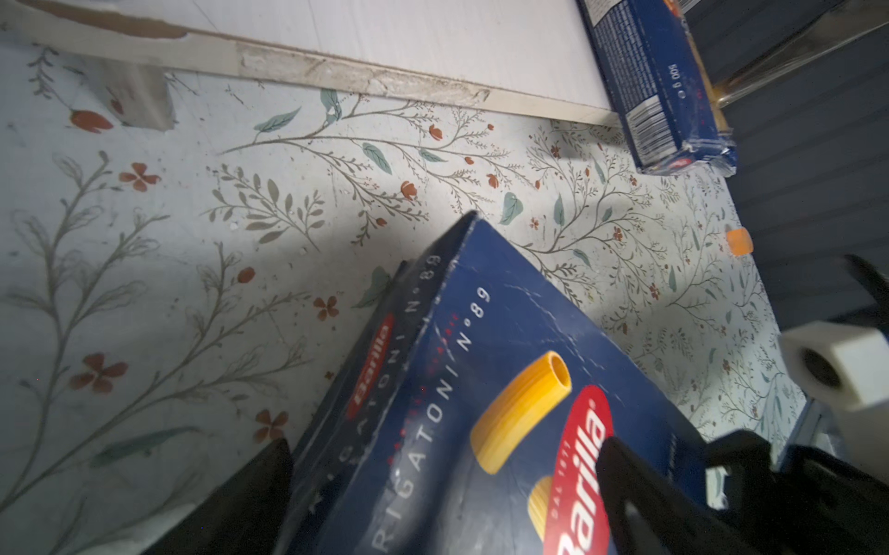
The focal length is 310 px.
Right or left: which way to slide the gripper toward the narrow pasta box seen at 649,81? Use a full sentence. To center on the narrow pasta box seen at 649,81, the arm must translate right.
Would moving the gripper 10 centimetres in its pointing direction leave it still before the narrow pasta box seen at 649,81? yes
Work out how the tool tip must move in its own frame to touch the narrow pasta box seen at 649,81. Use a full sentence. It's 14.3 centimetres to the right, 10.5 centimetres up and 18.4 centimetres forward in the gripper's frame.
